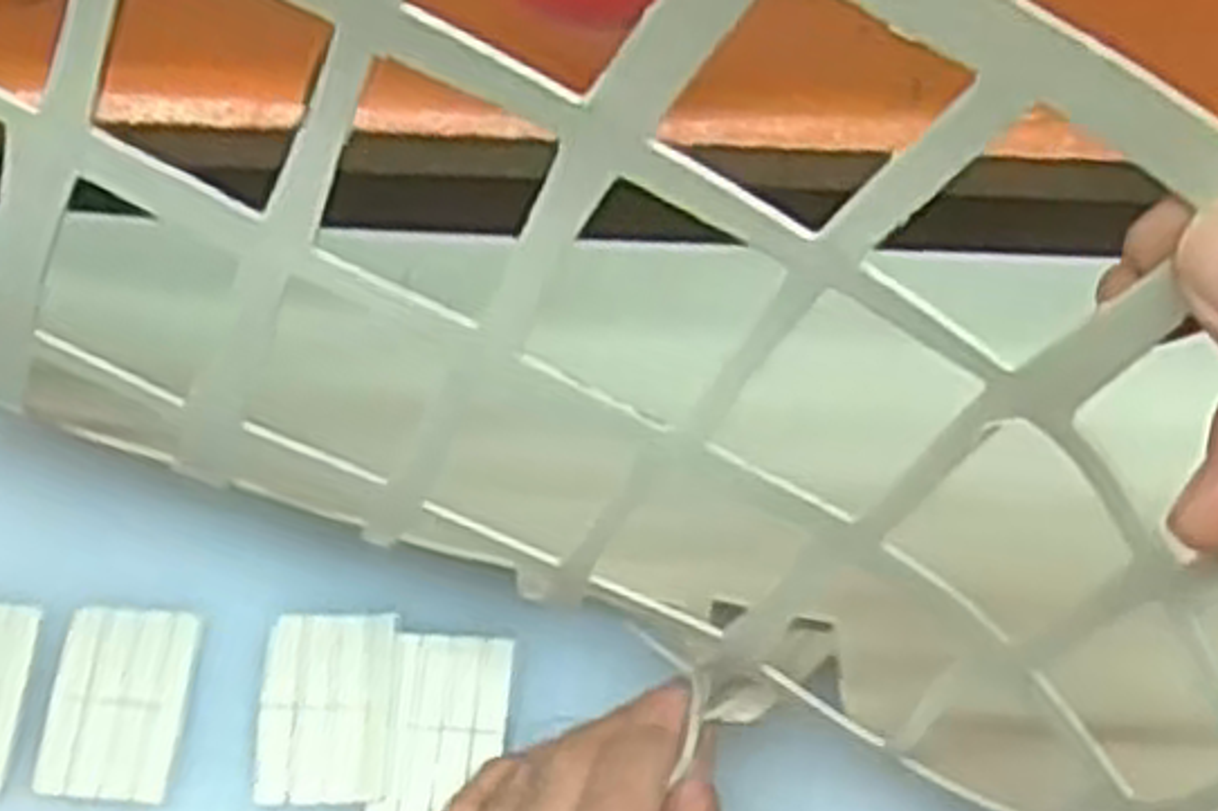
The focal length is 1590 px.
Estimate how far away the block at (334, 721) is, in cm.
48.7
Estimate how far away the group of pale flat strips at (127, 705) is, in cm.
48.6
